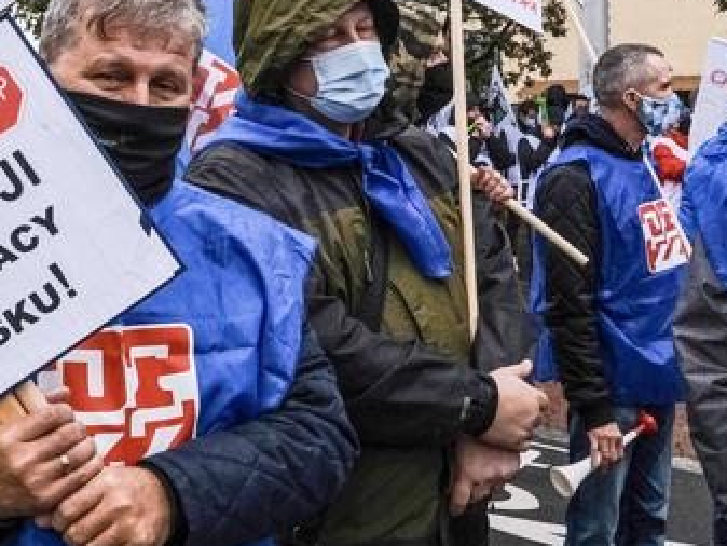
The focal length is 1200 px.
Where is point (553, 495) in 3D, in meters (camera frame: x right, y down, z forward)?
(0.94, 1.10, 6.02)

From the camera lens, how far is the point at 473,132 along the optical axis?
13.2 meters

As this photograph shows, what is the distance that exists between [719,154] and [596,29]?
16575 mm

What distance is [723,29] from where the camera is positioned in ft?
108

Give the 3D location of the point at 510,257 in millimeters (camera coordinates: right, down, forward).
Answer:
(386, -41, 3153)

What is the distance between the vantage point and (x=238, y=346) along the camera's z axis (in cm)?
185

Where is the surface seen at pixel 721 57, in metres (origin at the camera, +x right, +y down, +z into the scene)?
(2.01, -1.21, 6.67)

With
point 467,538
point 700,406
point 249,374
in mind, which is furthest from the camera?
point 467,538

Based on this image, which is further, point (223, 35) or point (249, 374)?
point (223, 35)

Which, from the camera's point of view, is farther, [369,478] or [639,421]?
[639,421]

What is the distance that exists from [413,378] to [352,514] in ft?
1.01

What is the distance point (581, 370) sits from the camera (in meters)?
3.78

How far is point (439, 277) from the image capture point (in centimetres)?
262

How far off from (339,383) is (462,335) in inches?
17.5

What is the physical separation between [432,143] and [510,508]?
131 inches

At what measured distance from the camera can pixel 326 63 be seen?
2.57 m

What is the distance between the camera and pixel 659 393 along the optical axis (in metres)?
4.03

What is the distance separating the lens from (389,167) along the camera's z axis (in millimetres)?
2670

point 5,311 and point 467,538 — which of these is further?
point 467,538

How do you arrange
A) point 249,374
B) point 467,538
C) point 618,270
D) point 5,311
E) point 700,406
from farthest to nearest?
1. point 618,270
2. point 467,538
3. point 700,406
4. point 249,374
5. point 5,311

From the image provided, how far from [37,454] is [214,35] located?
2.92 meters

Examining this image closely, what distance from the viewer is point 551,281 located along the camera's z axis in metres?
3.88

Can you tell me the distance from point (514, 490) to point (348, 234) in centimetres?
396
